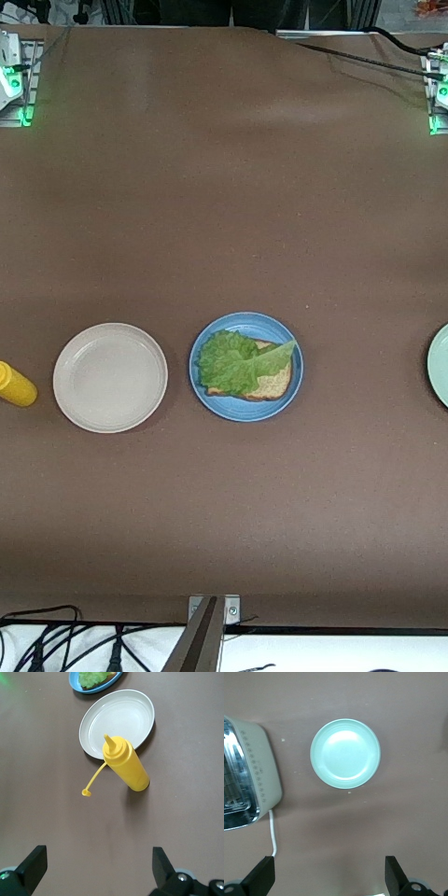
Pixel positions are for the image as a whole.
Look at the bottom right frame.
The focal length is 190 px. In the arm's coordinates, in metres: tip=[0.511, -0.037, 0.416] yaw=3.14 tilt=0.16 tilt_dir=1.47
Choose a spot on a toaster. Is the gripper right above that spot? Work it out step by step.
Toaster: at (259, 767)
Spot straight below the gripper: (341, 776)
Error right in the image ≈ -0.191 m
Error up in the image ≈ 0.047 m
Image right, in the arm's axes = (cos(yaw), sin(yaw)) = (cos(3.14), sin(3.14)) = (-1.000, 0.002)
Image up, in the arm's axes = (-sin(yaw), cos(yaw)) = (-0.002, -1.000)
Move = error right * image right + error up * image up = -0.191 * (-1.000, 0.002) + 0.047 * (-0.002, -1.000) = (0.191, -0.047) m
Goal = tip + move = (0.511, -0.037) + (0.191, -0.047) = (0.702, -0.084) m
Distance to move = sqrt(0.191^2 + (-0.047)^2) = 0.197 m
Lined up (within 0.02 m)? 0.197 >= 0.02, so no
